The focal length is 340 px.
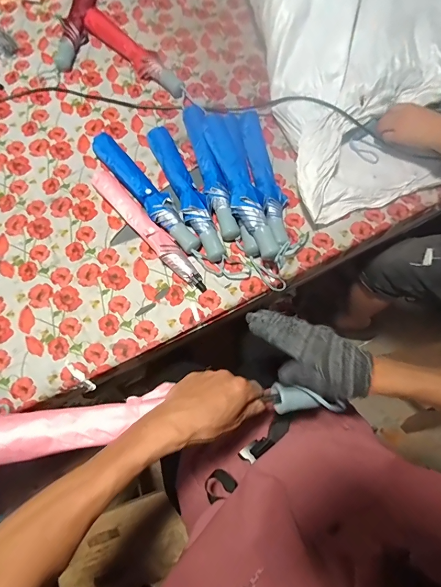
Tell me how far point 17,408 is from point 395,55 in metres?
1.02

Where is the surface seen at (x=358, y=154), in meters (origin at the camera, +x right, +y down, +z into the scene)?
(0.316, -0.319, 0.783)

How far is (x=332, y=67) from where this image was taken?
73.7cm

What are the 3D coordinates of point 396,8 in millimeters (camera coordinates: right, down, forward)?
(383, -622, 744)

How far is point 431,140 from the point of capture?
0.67m

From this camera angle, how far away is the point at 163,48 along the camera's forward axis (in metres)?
0.91

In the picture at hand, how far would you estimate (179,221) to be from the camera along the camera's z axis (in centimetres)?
68.5

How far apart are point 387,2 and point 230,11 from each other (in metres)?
0.43

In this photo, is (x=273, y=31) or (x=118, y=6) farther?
(x=118, y=6)

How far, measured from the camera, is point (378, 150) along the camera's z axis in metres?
0.78

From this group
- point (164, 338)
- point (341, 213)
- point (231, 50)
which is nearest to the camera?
point (164, 338)

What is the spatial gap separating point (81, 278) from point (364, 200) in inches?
23.98

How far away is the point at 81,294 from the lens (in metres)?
0.67

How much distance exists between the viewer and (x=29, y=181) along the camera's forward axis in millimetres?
759

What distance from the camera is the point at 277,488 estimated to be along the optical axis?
0.35 meters

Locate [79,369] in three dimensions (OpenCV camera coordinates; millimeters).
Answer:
(-255, 137, 616)

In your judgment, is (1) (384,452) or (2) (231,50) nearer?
(1) (384,452)

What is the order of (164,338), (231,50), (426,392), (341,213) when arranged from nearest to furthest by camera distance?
(426,392)
(164,338)
(341,213)
(231,50)

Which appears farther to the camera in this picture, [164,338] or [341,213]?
[341,213]

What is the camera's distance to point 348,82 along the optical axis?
735mm

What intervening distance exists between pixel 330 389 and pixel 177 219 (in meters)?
0.44

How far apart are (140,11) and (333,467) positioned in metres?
1.19

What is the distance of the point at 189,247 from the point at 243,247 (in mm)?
109
